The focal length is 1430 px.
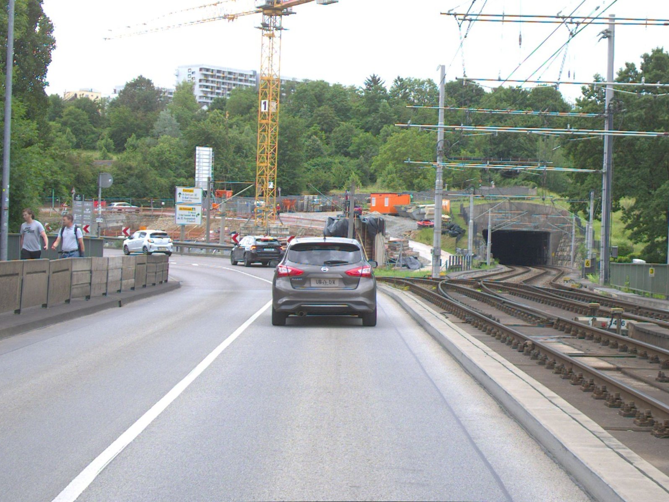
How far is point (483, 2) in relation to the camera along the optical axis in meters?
42.9

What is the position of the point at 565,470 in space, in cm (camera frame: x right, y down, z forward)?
(150, 142, 929)

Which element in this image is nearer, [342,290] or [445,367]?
[445,367]

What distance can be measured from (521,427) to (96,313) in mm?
15470

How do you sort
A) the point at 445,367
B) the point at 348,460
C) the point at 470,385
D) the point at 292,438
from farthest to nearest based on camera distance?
1. the point at 445,367
2. the point at 470,385
3. the point at 292,438
4. the point at 348,460

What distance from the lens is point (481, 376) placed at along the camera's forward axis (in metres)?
15.6

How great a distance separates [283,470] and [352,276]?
14.0m

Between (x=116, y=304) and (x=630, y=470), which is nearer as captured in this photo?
(x=630, y=470)

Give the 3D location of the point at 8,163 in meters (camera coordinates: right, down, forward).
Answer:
(-7.30, -1.95, 32.23)

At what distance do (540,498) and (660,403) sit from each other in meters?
5.99

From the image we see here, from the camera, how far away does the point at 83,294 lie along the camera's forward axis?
2656 cm

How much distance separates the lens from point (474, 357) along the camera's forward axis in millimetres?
16931

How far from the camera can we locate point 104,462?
933cm

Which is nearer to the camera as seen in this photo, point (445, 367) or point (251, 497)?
point (251, 497)

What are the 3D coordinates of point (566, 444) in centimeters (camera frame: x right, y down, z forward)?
(159, 131, 979)

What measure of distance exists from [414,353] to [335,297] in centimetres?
457

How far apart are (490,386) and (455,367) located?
6.87 ft

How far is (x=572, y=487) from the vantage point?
8703mm

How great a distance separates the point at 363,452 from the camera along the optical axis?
32.6 feet

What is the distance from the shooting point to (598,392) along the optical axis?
47.1 feet

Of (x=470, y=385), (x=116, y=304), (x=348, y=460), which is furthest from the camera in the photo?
(x=116, y=304)

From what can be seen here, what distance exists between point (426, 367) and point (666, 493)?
887 cm

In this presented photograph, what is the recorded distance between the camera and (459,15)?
140 feet
